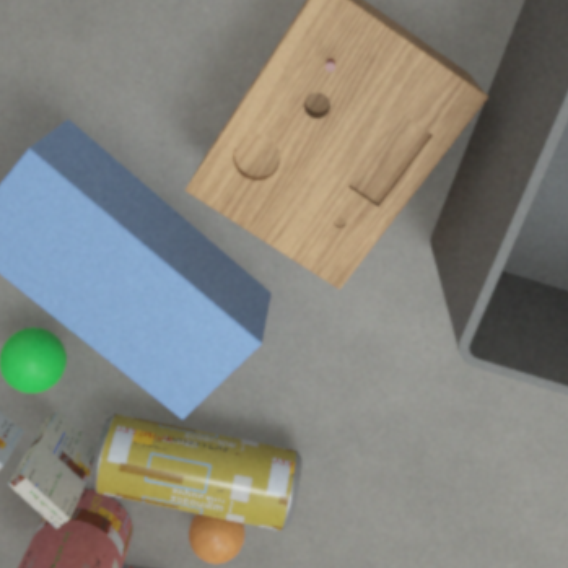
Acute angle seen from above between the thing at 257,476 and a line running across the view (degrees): 11°
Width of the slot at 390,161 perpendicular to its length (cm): 2.0 centimetres
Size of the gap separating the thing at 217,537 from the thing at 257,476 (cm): 0.8 centimetres
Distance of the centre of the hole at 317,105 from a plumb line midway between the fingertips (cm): 1.9 centimetres
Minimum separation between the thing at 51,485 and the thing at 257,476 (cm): 0.5 centimetres
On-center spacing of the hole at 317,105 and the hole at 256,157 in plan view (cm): 4.2 centimetres
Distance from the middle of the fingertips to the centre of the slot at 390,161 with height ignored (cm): 2.9 centimetres
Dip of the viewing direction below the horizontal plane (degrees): 66°
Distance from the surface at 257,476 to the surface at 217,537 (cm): 6.5 centimetres
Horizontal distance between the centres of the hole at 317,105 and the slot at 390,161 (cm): 4.8 centimetres
